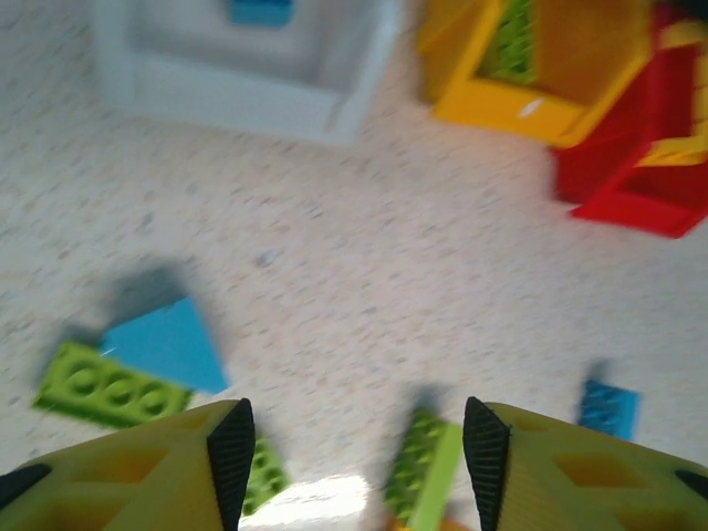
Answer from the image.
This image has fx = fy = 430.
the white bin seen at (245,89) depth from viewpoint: 7.8 in.
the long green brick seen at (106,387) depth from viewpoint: 7.9 in.
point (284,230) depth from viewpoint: 9.8 in.
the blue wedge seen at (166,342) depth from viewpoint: 7.6 in.
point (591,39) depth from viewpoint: 10.7 in.
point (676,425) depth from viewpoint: 15.1 in.
